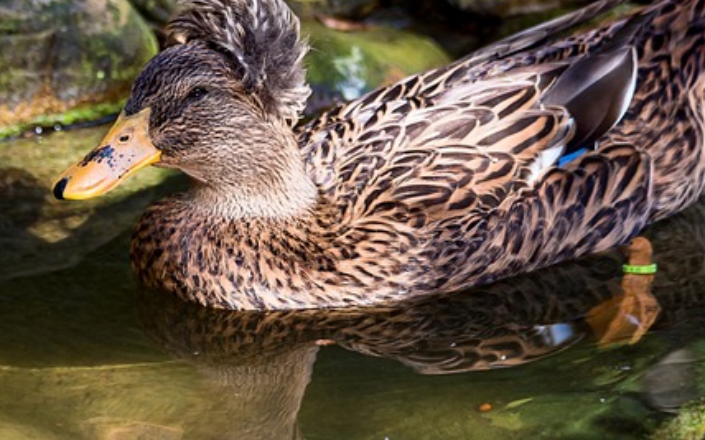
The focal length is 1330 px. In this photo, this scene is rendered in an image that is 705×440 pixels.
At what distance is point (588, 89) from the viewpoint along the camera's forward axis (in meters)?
6.21

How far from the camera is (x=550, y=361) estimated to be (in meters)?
5.39

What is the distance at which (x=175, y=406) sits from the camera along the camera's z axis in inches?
204

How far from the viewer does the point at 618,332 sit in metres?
5.61

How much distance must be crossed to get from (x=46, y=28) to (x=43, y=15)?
9 centimetres

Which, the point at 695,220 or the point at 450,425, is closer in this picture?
the point at 450,425

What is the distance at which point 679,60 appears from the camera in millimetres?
6711

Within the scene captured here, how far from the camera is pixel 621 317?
5753 millimetres

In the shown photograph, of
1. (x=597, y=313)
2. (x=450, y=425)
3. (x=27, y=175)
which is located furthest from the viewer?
(x=27, y=175)

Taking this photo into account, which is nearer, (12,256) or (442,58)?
(12,256)

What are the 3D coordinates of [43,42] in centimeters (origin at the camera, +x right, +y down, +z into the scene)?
(-188, -108, 803)

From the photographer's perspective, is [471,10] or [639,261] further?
[471,10]

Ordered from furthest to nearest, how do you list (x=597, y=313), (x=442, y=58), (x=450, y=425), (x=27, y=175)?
(x=442, y=58), (x=27, y=175), (x=597, y=313), (x=450, y=425)

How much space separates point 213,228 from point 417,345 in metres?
1.09

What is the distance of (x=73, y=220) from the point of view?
6.87 meters

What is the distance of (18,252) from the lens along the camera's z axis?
21.3 feet

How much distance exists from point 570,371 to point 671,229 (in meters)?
1.61

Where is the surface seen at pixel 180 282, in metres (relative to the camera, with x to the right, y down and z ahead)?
(-0.78, 0.28, 5.98)

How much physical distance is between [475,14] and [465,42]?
32 cm

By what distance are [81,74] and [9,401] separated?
339 cm

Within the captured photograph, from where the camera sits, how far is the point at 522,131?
6060 millimetres

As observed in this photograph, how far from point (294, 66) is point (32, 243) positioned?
70.8 inches

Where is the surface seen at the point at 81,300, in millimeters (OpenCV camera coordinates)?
(-1241, 370, 6057)
